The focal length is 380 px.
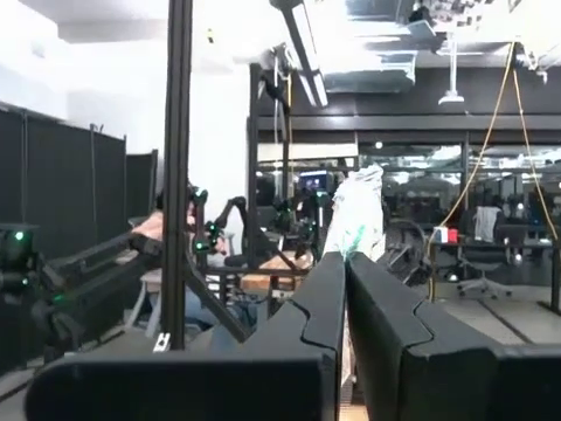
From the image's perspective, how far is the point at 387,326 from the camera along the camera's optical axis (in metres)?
0.069

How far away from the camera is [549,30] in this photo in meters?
3.274

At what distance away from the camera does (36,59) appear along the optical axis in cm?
359.4

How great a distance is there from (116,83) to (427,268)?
3869 millimetres

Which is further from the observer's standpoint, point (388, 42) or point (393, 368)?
point (388, 42)

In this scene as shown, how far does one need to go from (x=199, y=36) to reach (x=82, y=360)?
3716 mm

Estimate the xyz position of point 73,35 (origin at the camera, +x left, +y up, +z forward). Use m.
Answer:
(1.942, 1.645, 3.730)

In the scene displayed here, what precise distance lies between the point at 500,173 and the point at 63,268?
15.277ft

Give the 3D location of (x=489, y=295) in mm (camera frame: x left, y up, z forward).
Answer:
(-2507, -1019, 4369)

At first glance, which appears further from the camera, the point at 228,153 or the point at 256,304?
the point at 228,153

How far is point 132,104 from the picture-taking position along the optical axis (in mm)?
3819

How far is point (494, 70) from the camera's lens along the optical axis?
430.0 cm

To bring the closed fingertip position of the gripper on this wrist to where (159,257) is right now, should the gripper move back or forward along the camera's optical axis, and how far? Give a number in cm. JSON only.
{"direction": "forward", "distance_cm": 81.1}

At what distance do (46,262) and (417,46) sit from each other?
11.821 ft

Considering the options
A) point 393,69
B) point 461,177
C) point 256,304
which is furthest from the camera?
point 461,177

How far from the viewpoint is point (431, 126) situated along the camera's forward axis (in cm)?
447.1

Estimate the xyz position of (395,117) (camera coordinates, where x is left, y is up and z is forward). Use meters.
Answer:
(-1.424, 1.148, 4.591)

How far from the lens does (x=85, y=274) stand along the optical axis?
82.3 cm

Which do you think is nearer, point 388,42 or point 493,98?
point 388,42

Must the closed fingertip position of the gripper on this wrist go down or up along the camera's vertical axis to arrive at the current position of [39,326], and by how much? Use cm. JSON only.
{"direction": "down", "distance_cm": 20.5}

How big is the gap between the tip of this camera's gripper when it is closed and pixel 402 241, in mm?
700

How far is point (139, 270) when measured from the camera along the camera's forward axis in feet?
2.965

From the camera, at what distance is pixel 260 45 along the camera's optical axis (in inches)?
139.14

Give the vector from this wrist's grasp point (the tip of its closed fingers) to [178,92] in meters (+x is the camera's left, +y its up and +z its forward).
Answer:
(0.207, 0.235, 0.613)

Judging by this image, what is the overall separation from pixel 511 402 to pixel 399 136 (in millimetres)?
4920

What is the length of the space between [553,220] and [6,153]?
5116 mm

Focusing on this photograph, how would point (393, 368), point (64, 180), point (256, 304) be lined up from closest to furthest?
1. point (393, 368)
2. point (256, 304)
3. point (64, 180)
